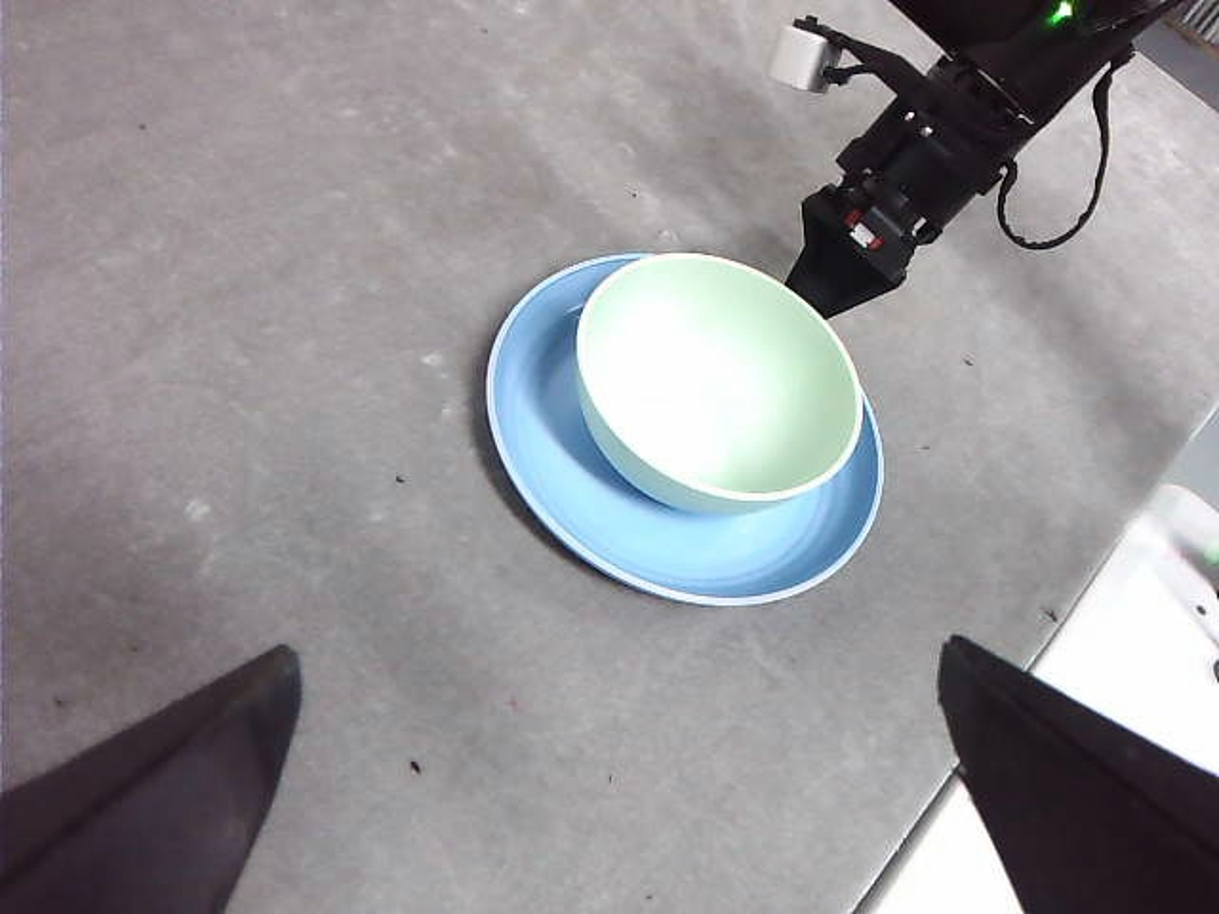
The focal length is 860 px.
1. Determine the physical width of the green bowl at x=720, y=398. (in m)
roughly 0.133 m
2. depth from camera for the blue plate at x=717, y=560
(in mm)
399 mm.
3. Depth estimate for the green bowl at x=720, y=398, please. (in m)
0.458 m or so.
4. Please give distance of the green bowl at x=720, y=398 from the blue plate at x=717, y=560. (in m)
They're about 0.099 m apart.
